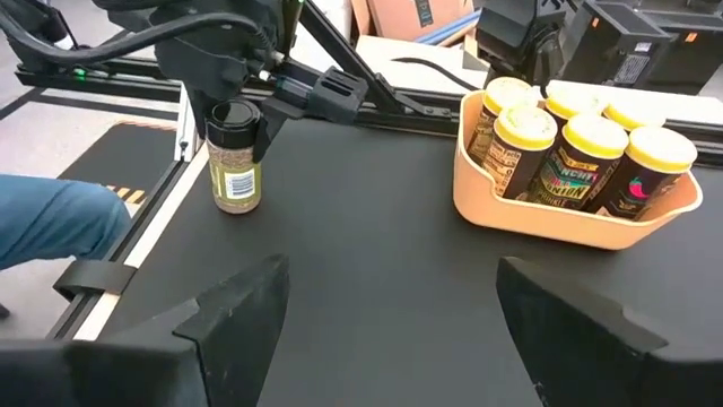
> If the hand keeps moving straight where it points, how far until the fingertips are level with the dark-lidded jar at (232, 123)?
198 mm
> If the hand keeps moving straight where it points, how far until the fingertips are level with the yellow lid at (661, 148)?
191 mm
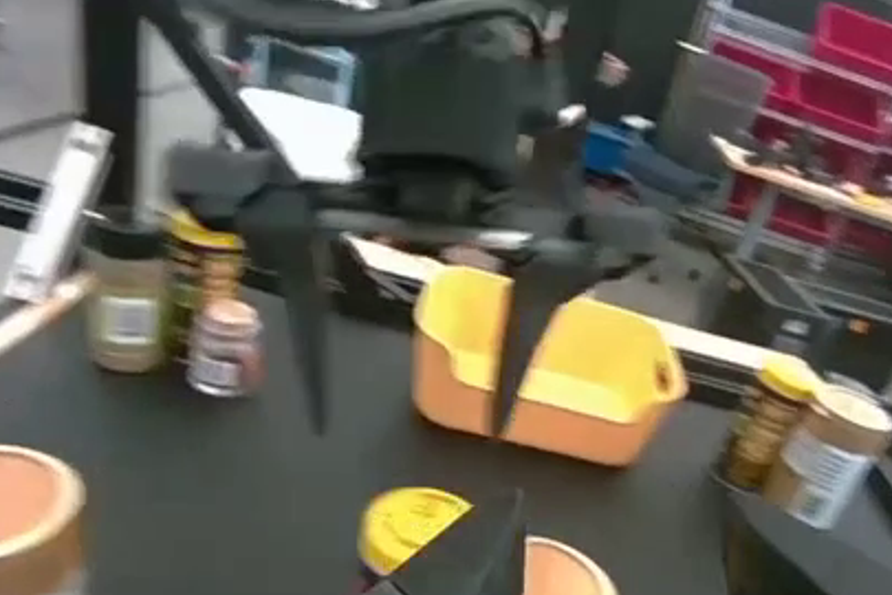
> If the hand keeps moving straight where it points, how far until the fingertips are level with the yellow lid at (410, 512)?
164 mm
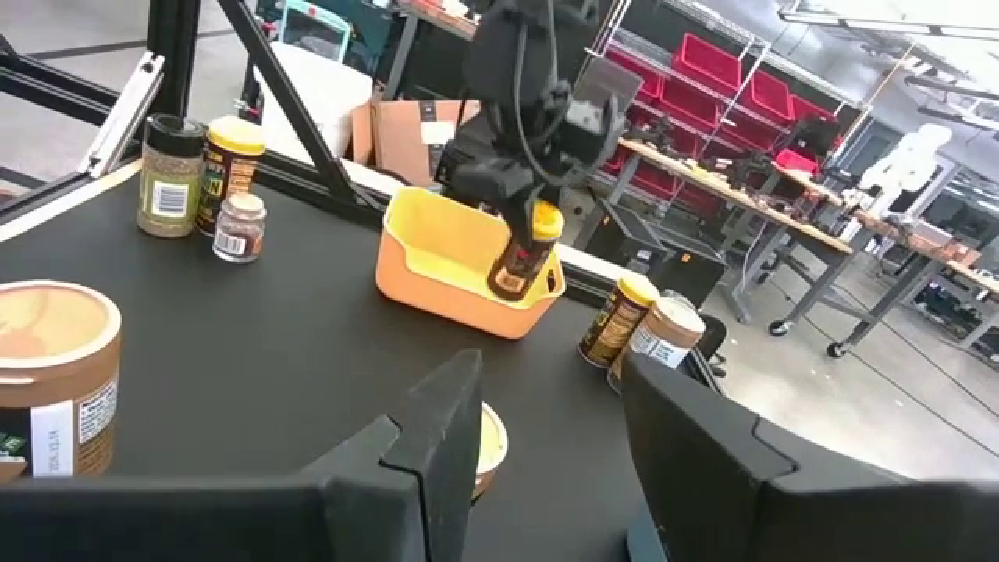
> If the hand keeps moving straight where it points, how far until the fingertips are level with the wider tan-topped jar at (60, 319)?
111 mm
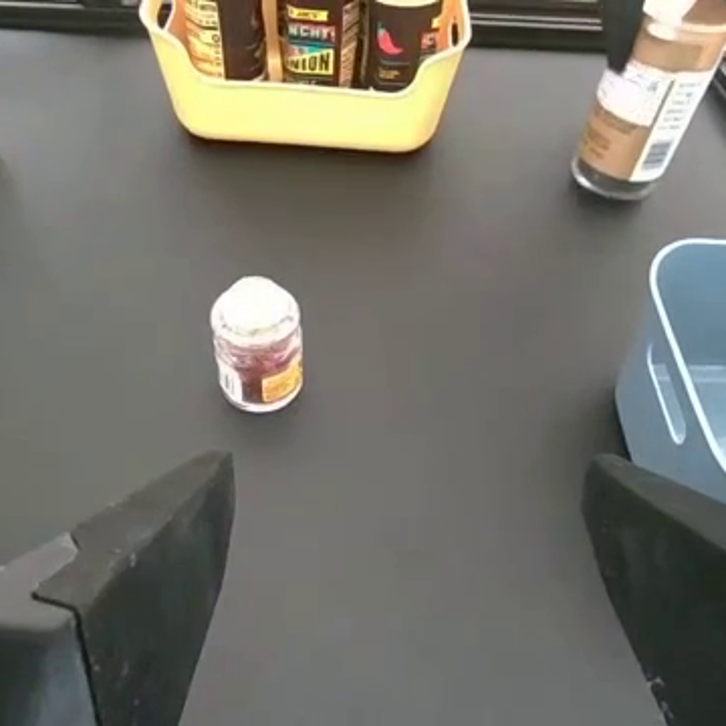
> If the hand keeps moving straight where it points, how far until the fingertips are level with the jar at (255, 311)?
174 mm
